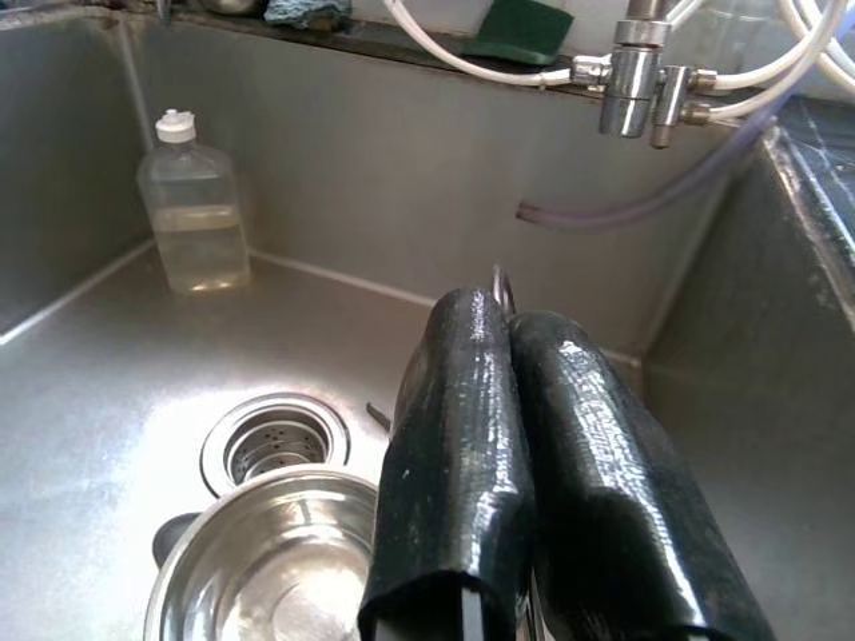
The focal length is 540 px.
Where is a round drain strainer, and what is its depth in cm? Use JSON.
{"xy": [271, 433], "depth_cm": 43.0}
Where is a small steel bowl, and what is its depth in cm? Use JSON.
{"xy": [271, 566], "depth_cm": 33.1}
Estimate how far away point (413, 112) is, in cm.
43.6
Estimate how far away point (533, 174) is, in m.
0.431
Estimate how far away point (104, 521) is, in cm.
35.3
